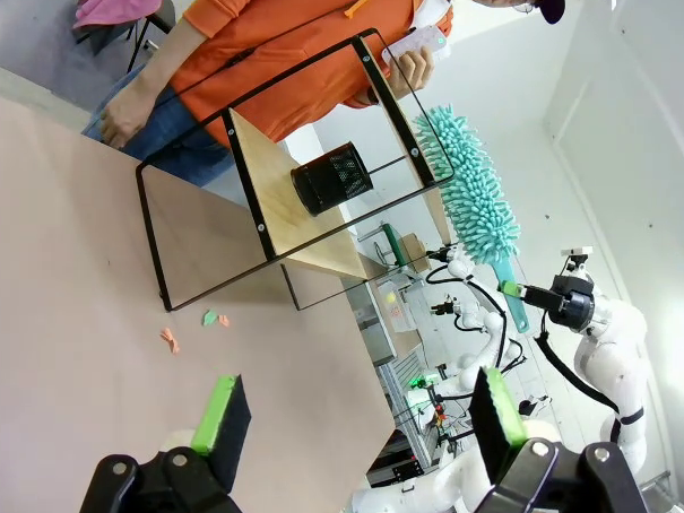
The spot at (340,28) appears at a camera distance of 61.7 centimeters.
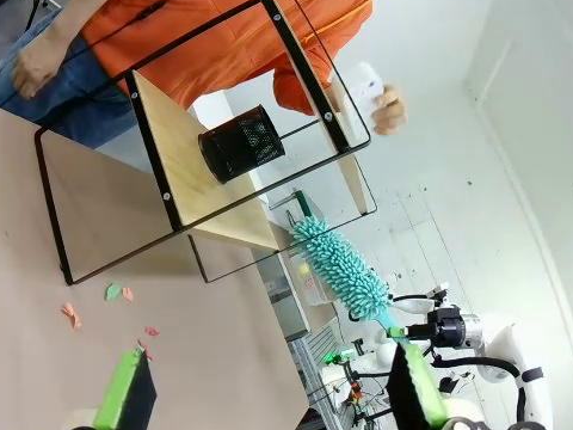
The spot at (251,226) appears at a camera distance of 66.4 centimeters.
